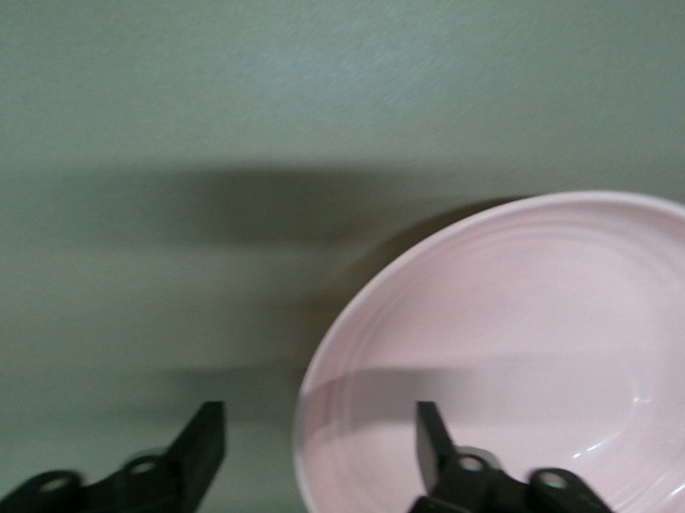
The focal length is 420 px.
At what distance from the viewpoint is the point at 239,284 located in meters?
0.161

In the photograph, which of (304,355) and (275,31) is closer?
(275,31)

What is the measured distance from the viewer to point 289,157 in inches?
5.81

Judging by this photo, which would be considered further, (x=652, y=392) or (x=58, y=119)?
(x=652, y=392)

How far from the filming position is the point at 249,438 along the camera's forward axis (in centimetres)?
18.4

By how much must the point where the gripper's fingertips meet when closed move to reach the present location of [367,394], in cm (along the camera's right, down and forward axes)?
(2.0, -0.4, 1.4)

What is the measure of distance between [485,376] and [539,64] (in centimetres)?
12.3

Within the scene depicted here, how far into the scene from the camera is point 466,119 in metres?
0.147

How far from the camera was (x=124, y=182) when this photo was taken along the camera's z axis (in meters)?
0.148

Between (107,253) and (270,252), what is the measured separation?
0.061 meters

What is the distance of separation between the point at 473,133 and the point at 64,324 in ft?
0.568

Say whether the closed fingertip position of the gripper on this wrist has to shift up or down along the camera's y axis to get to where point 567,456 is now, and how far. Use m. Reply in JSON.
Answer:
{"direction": "down", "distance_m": 0.029}

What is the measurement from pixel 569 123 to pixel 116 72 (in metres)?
0.158

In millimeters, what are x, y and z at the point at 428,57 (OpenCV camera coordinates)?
(28, -69, 140)

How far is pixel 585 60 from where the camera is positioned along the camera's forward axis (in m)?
0.142

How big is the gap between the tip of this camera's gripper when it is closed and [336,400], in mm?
12

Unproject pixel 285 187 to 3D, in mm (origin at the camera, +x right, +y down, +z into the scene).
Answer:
(-22, -27, 151)

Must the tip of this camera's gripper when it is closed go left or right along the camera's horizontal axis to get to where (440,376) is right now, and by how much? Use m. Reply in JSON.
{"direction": "right", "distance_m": 0.050}

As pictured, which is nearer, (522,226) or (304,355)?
(522,226)

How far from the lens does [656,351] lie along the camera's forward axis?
176 millimetres

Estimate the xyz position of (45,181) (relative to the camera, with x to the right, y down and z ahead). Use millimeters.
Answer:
(-107, -28, 146)

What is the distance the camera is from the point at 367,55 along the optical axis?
139mm

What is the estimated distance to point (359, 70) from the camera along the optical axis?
140 millimetres

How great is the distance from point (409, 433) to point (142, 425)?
117 mm

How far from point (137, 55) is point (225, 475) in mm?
176
